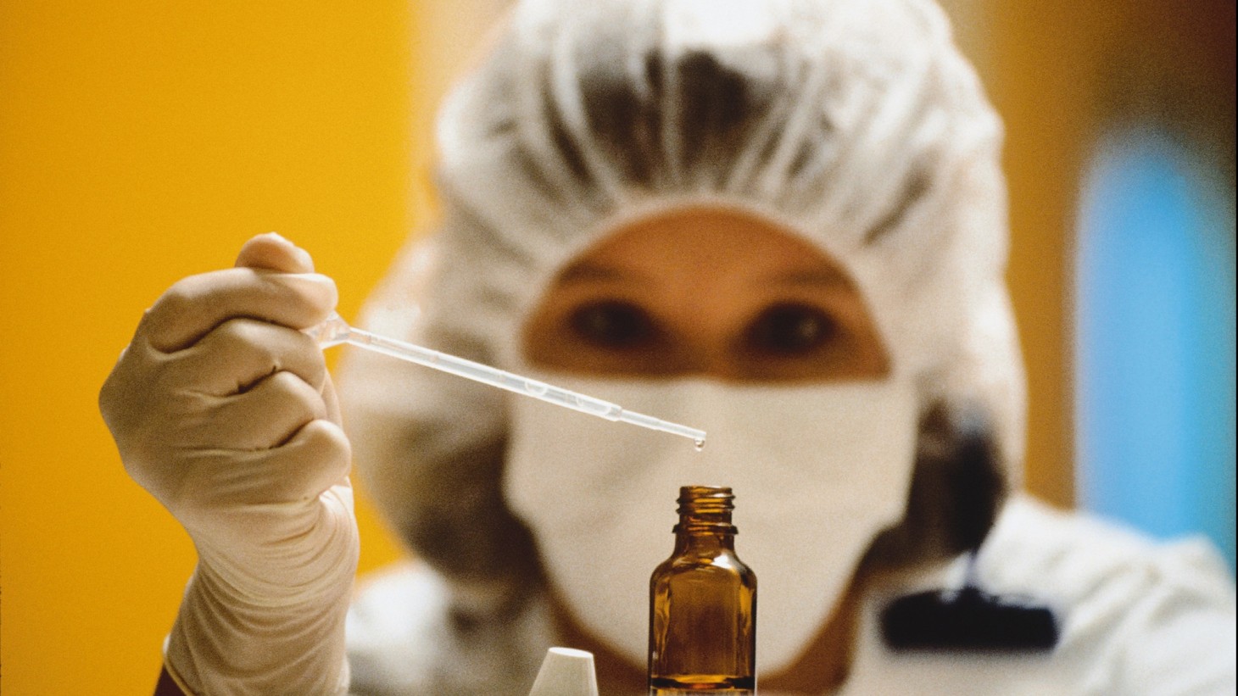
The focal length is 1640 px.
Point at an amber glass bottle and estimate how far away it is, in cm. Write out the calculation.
Location: (704, 604)
Endpoints: (701, 693), (705, 486)
Size in the image = √((705 − 701)² + (693 − 486)²) = 207 px
True size ≈ 5.5 cm
Distance = focal length × true size ÷ size in the image = 1640 × 5.5 ÷ 207 = 43.6 cm
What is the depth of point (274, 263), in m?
0.456
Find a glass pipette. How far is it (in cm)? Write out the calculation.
Location: (490, 374)
Endpoints: (304, 330), (702, 437)
Size in the image = √((702 − 304)² + (437 − 330)²) = 412 px
True size ≈ 11.4 cm
Distance = focal length × true size ÷ size in the image = 1640 × 11.4 ÷ 412 = 45.4 cm
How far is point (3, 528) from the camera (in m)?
0.672
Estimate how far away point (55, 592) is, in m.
0.676
